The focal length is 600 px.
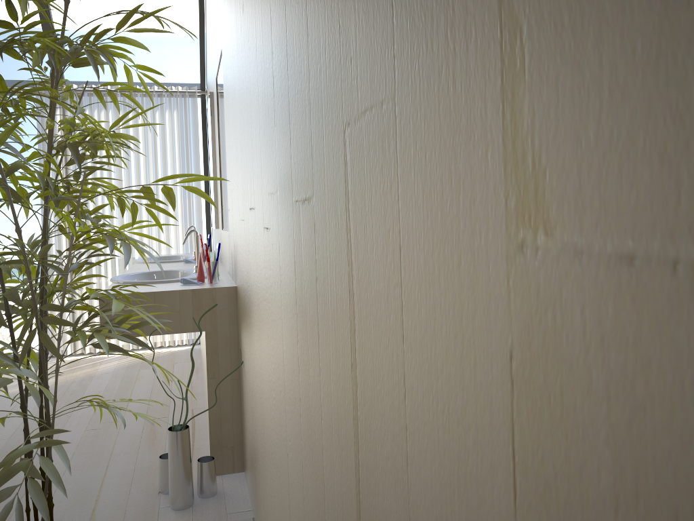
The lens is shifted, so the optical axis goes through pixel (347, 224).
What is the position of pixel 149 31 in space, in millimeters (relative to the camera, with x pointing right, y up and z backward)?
(-448, 437, -1360)

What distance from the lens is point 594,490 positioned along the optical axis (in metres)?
0.28

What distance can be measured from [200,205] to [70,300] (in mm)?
3642

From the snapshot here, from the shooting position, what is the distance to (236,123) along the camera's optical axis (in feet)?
7.12

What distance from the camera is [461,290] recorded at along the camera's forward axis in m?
0.41

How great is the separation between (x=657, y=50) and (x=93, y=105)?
194 inches

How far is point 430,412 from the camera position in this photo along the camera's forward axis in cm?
47

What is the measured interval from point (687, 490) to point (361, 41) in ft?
1.62

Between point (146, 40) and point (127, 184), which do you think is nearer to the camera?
point (127, 184)

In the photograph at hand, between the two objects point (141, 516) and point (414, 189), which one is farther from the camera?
point (141, 516)

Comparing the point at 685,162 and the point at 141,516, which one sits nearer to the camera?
the point at 685,162

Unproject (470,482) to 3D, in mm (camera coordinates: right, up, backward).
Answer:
(84, -174, -405)

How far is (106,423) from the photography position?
314 centimetres

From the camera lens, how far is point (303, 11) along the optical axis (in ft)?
2.92

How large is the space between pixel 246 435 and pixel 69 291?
1156 mm

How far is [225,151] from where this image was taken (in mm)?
2920

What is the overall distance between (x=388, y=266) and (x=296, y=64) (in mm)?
520

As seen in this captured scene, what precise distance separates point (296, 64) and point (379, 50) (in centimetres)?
44

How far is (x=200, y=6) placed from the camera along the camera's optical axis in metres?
4.42

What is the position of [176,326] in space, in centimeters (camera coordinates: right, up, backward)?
(-69, -41, -241)

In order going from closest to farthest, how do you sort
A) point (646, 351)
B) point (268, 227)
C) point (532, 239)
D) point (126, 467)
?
point (646, 351) < point (532, 239) < point (268, 227) < point (126, 467)

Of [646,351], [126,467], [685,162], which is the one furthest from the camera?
[126,467]

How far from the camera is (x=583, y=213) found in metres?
0.28
